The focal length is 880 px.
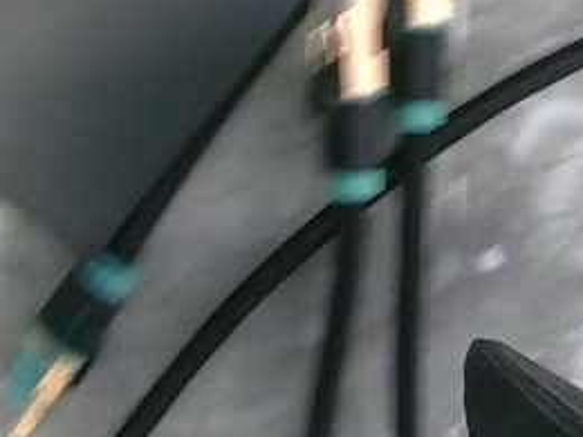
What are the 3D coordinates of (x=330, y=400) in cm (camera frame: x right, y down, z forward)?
(0.9, 4.3, 20.5)

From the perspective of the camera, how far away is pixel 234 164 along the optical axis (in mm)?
193

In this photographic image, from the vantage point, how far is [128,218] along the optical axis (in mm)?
180

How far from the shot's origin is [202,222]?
0.635 ft

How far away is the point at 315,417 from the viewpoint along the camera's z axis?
205mm

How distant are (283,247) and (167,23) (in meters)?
0.06

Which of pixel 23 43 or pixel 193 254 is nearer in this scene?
pixel 23 43

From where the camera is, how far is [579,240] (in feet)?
0.71

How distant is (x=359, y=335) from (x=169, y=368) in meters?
0.04

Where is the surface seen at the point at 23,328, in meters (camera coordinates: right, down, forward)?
(-0.058, 0.024, 0.187)

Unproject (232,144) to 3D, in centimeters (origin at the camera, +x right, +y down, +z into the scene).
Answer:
(-1.3, -1.6, 19.2)

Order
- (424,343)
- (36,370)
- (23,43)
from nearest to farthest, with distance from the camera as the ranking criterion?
(23,43) < (36,370) < (424,343)

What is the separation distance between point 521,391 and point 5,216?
4.49 inches

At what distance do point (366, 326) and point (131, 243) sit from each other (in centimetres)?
6.0

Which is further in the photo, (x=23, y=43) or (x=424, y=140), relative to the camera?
(x=424, y=140)

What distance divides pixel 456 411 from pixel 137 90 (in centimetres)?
11.4

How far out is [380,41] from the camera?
18.3 centimetres

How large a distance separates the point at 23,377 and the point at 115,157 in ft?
0.19

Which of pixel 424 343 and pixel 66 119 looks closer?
pixel 66 119

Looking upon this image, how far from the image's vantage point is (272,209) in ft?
0.65

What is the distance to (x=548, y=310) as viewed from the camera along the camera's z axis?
21.9 cm

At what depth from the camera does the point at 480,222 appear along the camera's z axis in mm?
210

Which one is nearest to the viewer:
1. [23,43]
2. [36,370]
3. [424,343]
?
[23,43]
